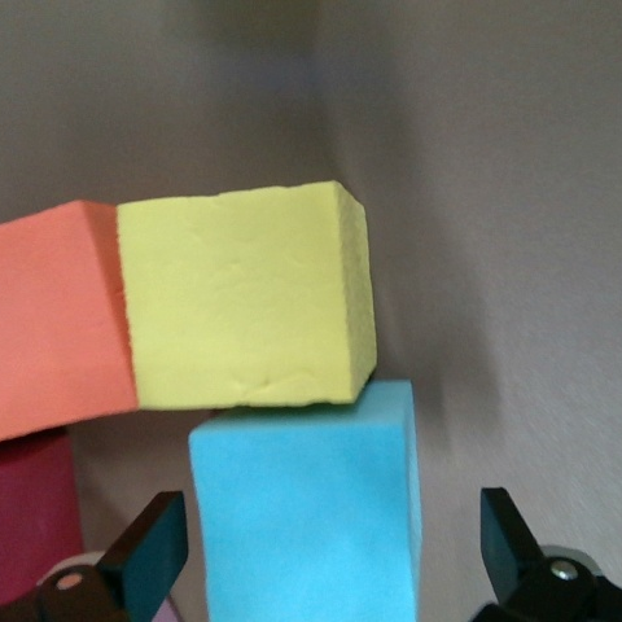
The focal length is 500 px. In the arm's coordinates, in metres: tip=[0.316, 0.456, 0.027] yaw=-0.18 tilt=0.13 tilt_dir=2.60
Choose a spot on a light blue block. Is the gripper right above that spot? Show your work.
Light blue block: at (310, 511)
Going straight down, the gripper lands at: (334, 495)
Gap right in the picture ≈ 0.000 m
Gap up in the picture ≈ 0.009 m (measured in the arm's xy plane; from this camera angle, the point appears below the landing spot)
Picture right, in the arm's axes = (cos(yaw), sin(yaw)) = (cos(-0.18), sin(-0.18)) = (0.984, -0.179)
Picture up, in the arm's axes = (-sin(yaw), cos(yaw)) = (0.179, 0.984)
Move = gap right · picture right + gap up · picture up = 0.000 · (0.984, -0.179) + 0.009 · (0.179, 0.984) = (0.002, 0.009) m
New position = tip + move = (0.316, 0.456) + (0.002, 0.009) = (0.318, 0.465) m
Distance to move = √(0.002² + 0.009²) = 0.009 m
Lined up (within 0.02 m)? 0.009 < 0.02, so yes
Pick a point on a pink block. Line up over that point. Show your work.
Pink block: at (14, 506)
Going straight down, the gripper lands at: (334, 495)
Gap right in the picture ≈ -0.112 m
Gap up in the picture ≈ -0.006 m
Picture right, in the arm's axes = (cos(yaw), sin(yaw)) = (cos(-0.18), sin(-0.18)) = (0.984, -0.179)
Picture up, in the arm's axes = (-sin(yaw), cos(yaw)) = (0.179, 0.984)
Move = gap right · picture right + gap up · picture up = -0.112 · (0.984, -0.179) + (-0.006) · (0.179, 0.984) = (-0.111, 0.014) m
New position = tip + move = (0.316, 0.456) + (-0.111, 0.014) = (0.205, 0.470) m
Distance to move = √((-0.111)² + 0.014²) = 0.112 m
Already lined up (within 0.02 m)? 0.112 ≥ 0.02, so no
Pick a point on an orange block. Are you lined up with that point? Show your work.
Orange block: at (40, 350)
Going straight down, the gripper lands at: (334, 495)
Gap right in the picture ≈ -0.082 m
Gap up in the picture ≈ 0.051 m
Picture right, in the arm's axes = (cos(yaw), sin(yaw)) = (cos(-0.18), sin(-0.18)) = (0.984, -0.179)
Picture up, in the arm's axes = (-sin(yaw), cos(yaw)) = (0.179, 0.984)
Move = gap right · picture right + gap up · picture up = -0.082 · (0.984, -0.179) + 0.051 · (0.179, 0.984) = (-0.072, 0.065) m
New position = tip + move = (0.316, 0.456) + (-0.072, 0.065) = (0.244, 0.521) m
Distance to move = √((-0.072)² + 0.065²) = 0.097 m
Lined up (within 0.02 m)? 0.097 ≥ 0.02, so no
